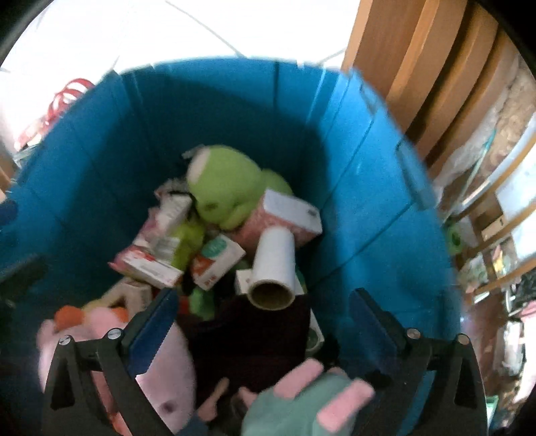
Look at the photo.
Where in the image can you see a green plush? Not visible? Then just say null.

(228,188)

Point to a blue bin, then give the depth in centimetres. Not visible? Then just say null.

(369,188), 17 centimeters

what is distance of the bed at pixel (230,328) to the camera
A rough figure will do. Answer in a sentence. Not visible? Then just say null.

null

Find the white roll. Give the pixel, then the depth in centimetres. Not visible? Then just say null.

(273,268), 20 centimeters

